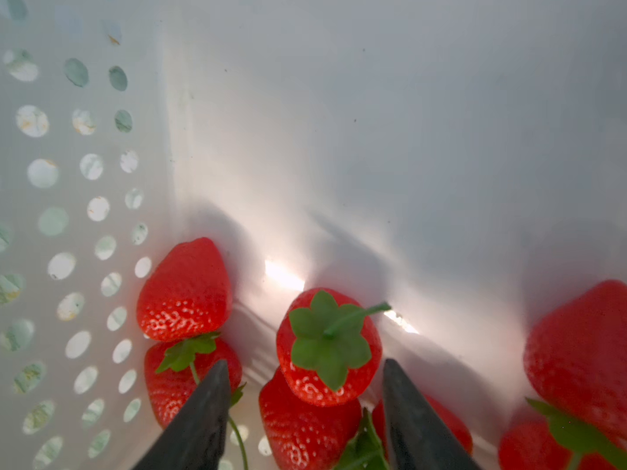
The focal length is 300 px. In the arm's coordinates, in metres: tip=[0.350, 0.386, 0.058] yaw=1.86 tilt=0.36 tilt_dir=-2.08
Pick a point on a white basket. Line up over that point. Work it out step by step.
White basket: pixel (420, 128)
Spot straight below the gripper: (303, 357)
Error right in the image ≈ 0.036 m
Error up in the image ≈ 0.074 m
Image right, in the arm's axes = (cos(yaw), sin(yaw)) = (cos(1.86), sin(1.86)) = (-0.285, 0.958)
Image up, in the arm's axes = (-sin(yaw), cos(yaw)) = (-0.958, -0.285)
Move = error right × image right + error up × image up = 0.036 × (-0.285, 0.958) + 0.074 × (-0.958, -0.285) = (-0.081, 0.013) m
New position = tip + move = (0.350, 0.386) + (-0.081, 0.013) = (0.269, 0.399) m
Distance to move = √((-0.081)² + 0.013²) = 0.082 m
Lined up before the move (within 0.02 m)? 0.082 ≥ 0.02, so no
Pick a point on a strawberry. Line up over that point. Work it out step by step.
Strawberry: pixel (185, 295)
Spot straight below the gripper: (303, 357)
Error right in the image ≈ -0.056 m
Error up in the image ≈ 0.008 m
Image right, in the arm's axes = (cos(yaw), sin(yaw)) = (cos(1.86), sin(1.86)) = (-0.285, 0.958)
Image up, in the arm's axes = (-sin(yaw), cos(yaw)) = (-0.958, -0.285)
Move = error right × image right + error up × image up = -0.056 × (-0.285, 0.958) + 0.008 × (-0.958, -0.285) = (0.008, -0.056) m
New position = tip + move = (0.350, 0.386) + (0.008, -0.056) = (0.358, 0.330) m
Distance to move = √(0.008² + (-0.056)²) = 0.057 m
Lined up before the move (within 0.02 m)? 0.057 ≥ 0.02, so no
